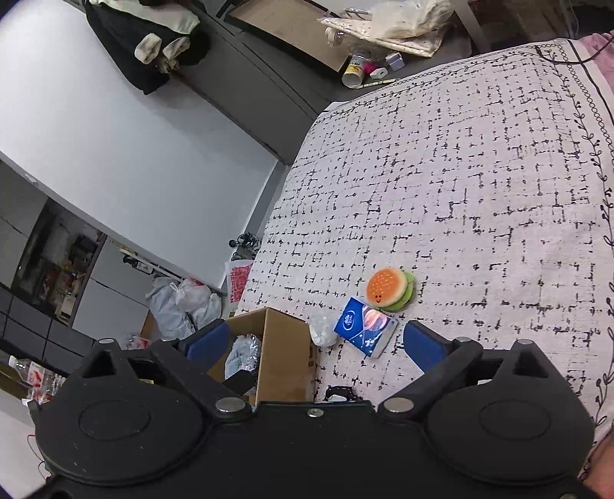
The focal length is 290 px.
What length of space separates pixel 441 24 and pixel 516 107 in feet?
1.483

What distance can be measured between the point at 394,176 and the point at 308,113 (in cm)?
113.5

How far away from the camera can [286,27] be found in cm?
69.4

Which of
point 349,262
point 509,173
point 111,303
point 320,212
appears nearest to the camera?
point 509,173

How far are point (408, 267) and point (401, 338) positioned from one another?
0.292 feet

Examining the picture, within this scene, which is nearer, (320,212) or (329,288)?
(329,288)

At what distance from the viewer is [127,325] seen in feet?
6.904

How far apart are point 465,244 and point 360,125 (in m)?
0.390

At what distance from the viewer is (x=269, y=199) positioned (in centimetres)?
173.7

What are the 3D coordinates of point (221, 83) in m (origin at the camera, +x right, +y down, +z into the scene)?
(-0.507, -0.921, 1.301)

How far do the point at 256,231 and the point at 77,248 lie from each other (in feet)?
6.230

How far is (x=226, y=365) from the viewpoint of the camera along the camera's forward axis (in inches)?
15.38

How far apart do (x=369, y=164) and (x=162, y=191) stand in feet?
3.918

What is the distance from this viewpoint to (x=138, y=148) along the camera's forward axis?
1.183 meters

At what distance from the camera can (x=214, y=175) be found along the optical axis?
1.500 meters

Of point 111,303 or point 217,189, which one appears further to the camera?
point 111,303

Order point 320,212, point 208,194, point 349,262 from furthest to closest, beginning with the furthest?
point 208,194 → point 320,212 → point 349,262

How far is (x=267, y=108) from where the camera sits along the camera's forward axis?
1421 millimetres

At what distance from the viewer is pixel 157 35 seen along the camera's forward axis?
0.801 m

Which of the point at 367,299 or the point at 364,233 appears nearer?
the point at 367,299

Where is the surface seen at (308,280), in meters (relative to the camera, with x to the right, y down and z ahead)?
(-0.011, 0.044, 0.473)

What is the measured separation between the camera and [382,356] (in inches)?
12.47

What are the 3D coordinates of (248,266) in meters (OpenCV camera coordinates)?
(-0.316, 0.060, 1.322)
